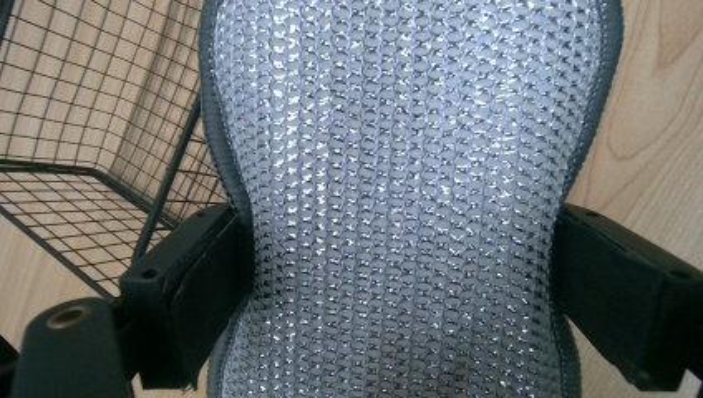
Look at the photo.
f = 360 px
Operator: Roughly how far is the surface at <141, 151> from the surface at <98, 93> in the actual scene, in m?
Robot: I get 0.071 m.
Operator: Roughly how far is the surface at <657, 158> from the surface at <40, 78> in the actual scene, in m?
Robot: I get 0.453 m.
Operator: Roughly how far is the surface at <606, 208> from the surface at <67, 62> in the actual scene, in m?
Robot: I get 0.402 m.
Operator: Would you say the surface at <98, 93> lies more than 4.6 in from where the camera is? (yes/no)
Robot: Yes
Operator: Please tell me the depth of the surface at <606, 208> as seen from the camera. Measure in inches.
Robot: Roughly 6.7 in from the viewpoint.
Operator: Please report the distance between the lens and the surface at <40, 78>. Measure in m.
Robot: About 0.317 m.
